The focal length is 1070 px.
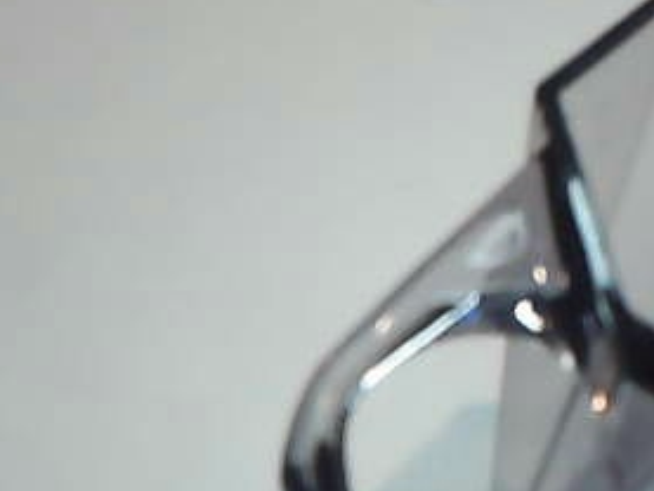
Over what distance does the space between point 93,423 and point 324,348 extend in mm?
46

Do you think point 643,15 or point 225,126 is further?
point 225,126

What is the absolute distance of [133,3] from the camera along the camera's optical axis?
30.3 centimetres

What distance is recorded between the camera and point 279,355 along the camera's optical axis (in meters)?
0.214

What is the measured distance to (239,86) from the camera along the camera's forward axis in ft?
0.912

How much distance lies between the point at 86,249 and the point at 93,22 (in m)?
0.086

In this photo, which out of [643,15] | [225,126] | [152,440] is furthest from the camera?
[225,126]

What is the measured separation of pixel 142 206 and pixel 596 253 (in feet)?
0.538

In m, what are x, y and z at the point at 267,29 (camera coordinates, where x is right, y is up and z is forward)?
(-0.016, 0.058, 0.296)

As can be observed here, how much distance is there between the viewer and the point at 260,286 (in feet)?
0.747

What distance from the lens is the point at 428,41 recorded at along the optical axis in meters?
0.294

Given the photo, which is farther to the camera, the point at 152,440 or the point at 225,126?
the point at 225,126

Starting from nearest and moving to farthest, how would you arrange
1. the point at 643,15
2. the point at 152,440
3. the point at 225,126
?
the point at 643,15, the point at 152,440, the point at 225,126

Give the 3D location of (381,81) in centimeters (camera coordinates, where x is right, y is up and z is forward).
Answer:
(1.4, 4.3, 28.0)

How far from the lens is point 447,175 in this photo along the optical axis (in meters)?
0.254

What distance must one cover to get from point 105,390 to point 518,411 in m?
0.079

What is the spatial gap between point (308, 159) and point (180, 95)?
40 mm

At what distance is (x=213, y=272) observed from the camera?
0.230 meters

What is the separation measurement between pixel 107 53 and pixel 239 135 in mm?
48

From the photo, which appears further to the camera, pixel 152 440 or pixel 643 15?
pixel 152 440

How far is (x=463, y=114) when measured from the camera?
0.271 metres

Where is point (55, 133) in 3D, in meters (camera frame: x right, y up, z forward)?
(-0.064, 0.026, 0.262)

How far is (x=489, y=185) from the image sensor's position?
25.2 cm
